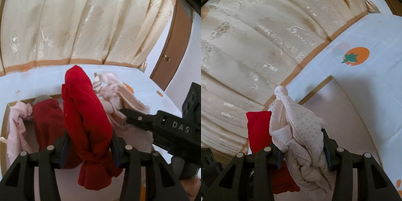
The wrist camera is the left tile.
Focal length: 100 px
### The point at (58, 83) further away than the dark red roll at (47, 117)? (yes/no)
Yes

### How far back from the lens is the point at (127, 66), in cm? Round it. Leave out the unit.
60

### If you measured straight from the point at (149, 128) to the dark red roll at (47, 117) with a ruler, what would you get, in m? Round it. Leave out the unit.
0.16

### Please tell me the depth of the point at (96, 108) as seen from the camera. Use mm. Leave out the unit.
96

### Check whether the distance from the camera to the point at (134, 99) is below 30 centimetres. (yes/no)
Yes

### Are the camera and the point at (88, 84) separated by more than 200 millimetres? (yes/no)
No

